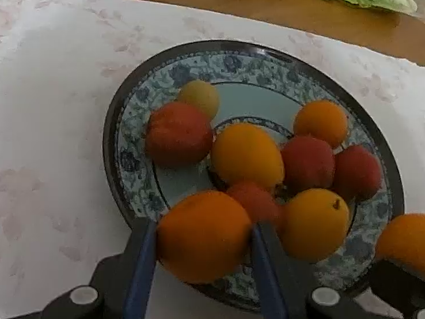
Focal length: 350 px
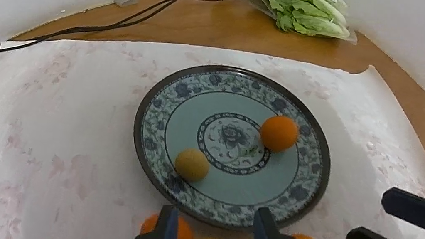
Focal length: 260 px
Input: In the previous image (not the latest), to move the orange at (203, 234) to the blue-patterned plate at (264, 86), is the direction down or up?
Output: up
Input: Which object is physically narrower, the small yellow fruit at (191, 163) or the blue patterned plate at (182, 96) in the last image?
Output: small yellow fruit
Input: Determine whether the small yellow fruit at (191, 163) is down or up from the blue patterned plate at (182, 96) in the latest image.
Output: down
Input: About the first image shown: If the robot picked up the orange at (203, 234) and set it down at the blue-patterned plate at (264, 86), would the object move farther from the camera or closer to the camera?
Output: farther
